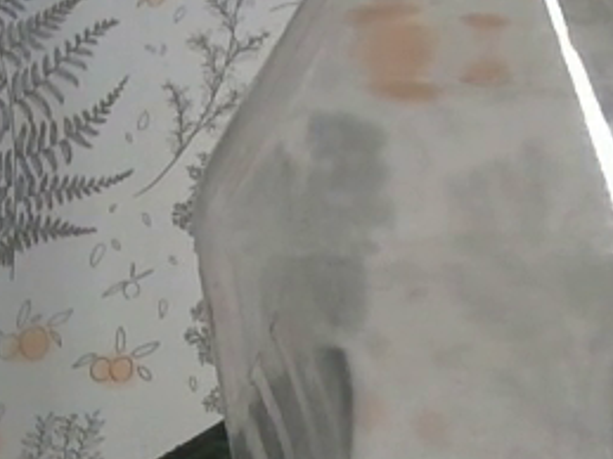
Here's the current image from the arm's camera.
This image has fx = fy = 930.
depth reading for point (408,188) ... 7.4 cm
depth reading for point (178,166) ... 39.6 cm
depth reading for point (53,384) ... 37.5 cm
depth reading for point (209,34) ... 41.5 cm
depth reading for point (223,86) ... 40.5 cm
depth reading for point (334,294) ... 7.7 cm
